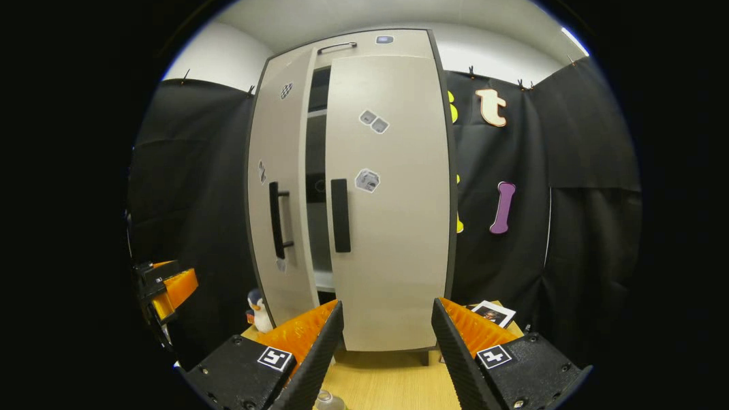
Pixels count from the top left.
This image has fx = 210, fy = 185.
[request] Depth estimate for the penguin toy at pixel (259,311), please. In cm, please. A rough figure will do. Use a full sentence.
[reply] The penguin toy at pixel (259,311) appears at a camera distance of 57 cm.
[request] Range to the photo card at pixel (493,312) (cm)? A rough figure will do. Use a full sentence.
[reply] Seen from the camera, the photo card at pixel (493,312) lies at a depth of 51 cm.
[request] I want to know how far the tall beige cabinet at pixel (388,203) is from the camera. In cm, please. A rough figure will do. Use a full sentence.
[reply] The estimated depth of the tall beige cabinet at pixel (388,203) from the camera is 42 cm.
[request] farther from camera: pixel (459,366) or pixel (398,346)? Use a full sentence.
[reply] Measured from the camera, the farther of pixel (459,366) and pixel (398,346) is pixel (398,346).
